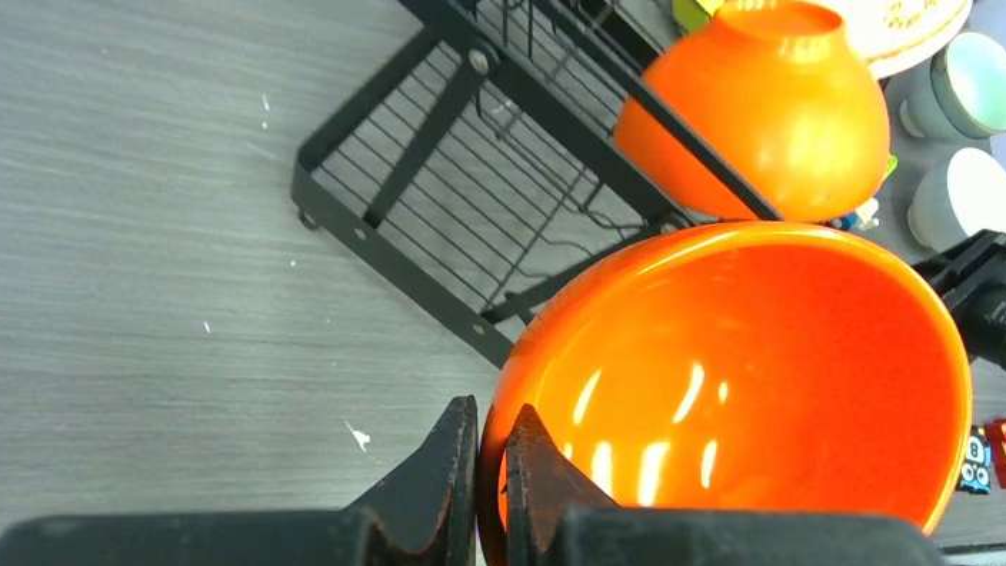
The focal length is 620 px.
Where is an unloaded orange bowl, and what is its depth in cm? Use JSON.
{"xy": [740, 368], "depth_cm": 15.8}
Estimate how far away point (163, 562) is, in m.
0.03
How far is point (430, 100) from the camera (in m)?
0.48
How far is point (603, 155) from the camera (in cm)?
23.4
